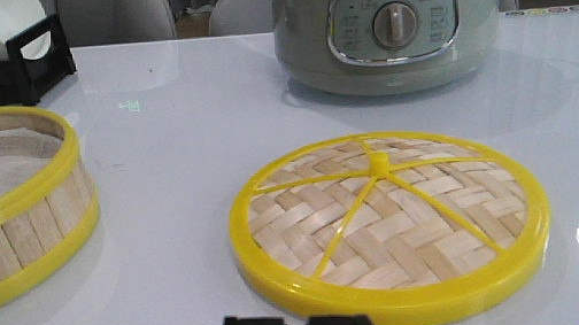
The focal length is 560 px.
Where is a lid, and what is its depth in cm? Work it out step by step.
Position in the image: (410, 231)
Edge pixels: (230, 230), (547, 230)
Apparent size = 547 − 230 = 317 px
Real size ≈ 20.7 cm
Depth = focal length × real size / apparent size = 560 × 20.7 / 317 = 36.6 cm
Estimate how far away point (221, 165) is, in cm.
51.8
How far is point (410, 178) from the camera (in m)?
0.392
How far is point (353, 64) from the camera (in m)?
0.552
